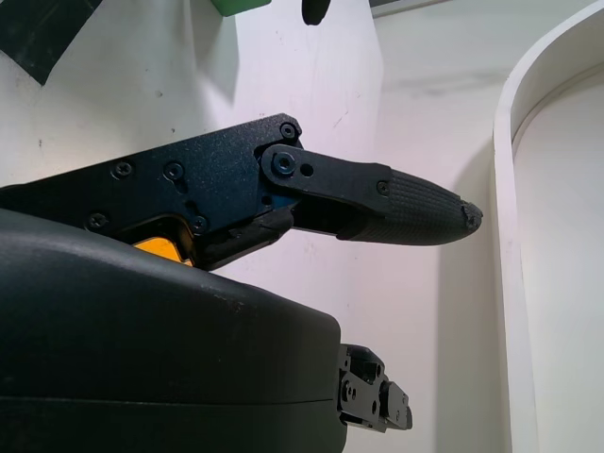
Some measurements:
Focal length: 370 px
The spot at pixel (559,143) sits 0.735 m from the camera.
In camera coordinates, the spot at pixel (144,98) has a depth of 0.241 m.
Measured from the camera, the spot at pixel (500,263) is 0.533 m away.
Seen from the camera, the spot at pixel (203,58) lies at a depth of 0.294 m.
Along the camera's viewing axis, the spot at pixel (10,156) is 0.170 m out.
